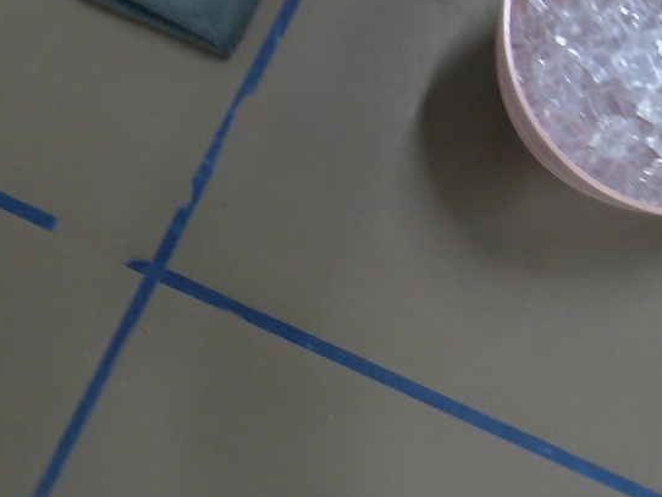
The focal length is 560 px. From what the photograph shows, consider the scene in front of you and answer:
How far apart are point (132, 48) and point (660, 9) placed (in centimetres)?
33.0

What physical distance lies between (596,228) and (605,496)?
0.173 metres

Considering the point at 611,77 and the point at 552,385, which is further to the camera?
the point at 552,385

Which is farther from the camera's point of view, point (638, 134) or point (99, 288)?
point (99, 288)

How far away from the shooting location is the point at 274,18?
14.60 inches

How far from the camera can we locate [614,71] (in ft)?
1.104

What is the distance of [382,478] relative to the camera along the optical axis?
0.357m

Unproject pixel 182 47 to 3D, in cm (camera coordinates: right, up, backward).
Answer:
(-9.6, 13.0, -37.0)

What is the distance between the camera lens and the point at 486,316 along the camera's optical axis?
0.361 meters

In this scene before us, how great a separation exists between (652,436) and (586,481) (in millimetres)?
52

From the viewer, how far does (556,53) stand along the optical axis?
0.337m

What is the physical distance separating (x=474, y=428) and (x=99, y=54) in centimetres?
34.0

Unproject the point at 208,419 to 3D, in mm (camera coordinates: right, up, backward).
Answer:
(-78, -108, -358)

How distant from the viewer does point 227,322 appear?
36.1cm

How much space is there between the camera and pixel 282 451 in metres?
0.357

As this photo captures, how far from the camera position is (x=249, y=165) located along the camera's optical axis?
36.6 cm

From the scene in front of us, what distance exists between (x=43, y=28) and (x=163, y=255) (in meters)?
0.166

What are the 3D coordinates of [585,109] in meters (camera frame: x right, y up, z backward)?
(0.153, 0.084, -0.336)

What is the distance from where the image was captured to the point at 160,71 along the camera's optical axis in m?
0.369

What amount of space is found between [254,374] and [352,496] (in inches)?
3.91
